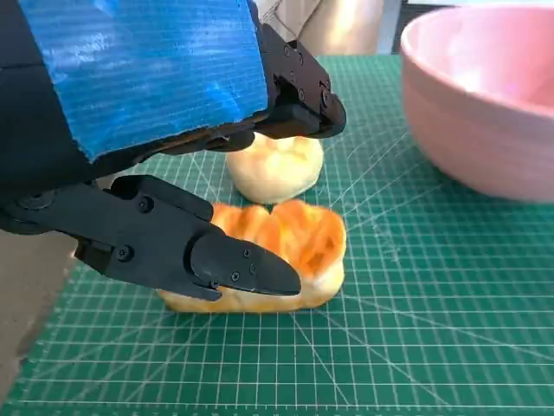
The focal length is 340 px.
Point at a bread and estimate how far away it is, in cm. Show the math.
Pixel: (272, 171)
Edges: (228, 166), (319, 172)
Span in pixels = √((319 − 228)² + (172 − 166)²) = 91 px
Actual span ≈ 7.0 cm
Distance from the camera = focal length × actual span ÷ span in pixels = 340 × 7.0 ÷ 91 = 26.2 cm
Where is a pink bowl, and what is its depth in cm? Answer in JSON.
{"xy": [478, 64], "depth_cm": 29.7}
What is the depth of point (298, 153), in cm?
24.6
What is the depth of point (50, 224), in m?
0.068
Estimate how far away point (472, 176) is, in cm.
22.6
